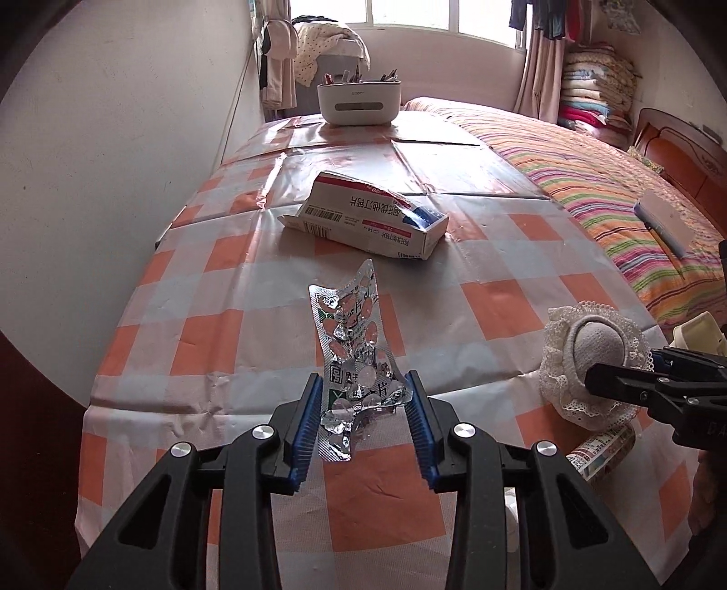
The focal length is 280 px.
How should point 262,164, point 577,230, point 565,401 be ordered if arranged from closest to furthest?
point 565,401 → point 577,230 → point 262,164

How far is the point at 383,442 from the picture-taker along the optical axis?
0.453 feet

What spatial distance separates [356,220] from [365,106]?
1.618ft

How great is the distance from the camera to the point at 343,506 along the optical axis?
0.115 m

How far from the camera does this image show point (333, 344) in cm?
12.7

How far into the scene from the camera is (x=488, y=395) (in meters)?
0.152

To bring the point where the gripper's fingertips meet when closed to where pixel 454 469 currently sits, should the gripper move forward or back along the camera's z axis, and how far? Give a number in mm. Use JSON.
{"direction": "back", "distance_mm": 65}

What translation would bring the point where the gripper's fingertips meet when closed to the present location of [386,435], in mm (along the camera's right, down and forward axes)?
(13, 34, 10)

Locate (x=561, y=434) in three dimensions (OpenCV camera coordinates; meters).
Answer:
(0.124, 0.078, 0.129)

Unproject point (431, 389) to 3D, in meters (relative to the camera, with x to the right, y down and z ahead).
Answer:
(0.040, 0.048, 0.158)

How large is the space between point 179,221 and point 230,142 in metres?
0.762

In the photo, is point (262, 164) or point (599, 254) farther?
point (262, 164)

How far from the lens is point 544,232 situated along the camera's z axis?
0.889 feet

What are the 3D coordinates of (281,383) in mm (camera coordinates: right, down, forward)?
(-51, 46, 163)

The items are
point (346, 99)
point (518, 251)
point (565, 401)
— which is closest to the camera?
point (565, 401)

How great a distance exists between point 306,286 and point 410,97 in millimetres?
2583

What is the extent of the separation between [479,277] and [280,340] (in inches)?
6.48

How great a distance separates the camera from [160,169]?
465 mm

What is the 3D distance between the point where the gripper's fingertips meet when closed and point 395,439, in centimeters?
4.1

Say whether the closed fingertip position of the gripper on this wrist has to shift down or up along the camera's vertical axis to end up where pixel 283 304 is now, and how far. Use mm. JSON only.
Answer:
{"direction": "up", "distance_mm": 38}

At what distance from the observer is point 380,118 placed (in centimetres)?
56.1

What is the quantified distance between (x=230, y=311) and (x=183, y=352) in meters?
0.050

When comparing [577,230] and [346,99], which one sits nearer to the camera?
[577,230]

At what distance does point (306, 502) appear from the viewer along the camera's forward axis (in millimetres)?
116

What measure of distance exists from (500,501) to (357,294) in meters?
0.110

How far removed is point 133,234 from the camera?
1.325ft

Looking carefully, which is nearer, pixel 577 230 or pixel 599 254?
pixel 599 254
